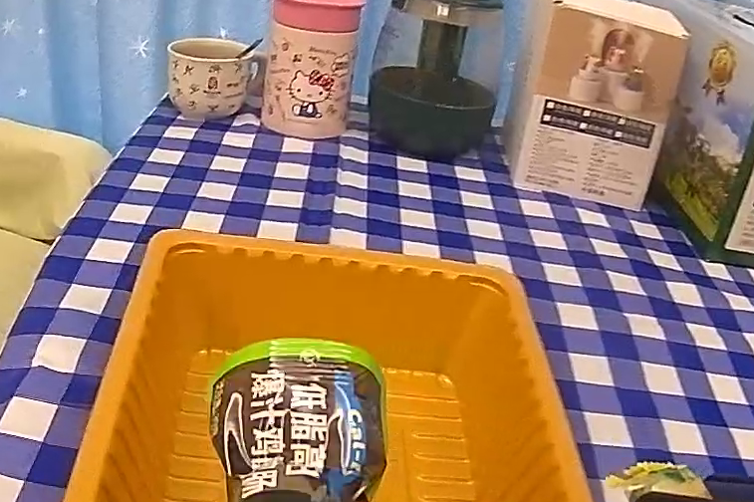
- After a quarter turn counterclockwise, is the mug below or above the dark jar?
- Below.
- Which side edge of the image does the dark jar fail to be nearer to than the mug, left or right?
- Left.
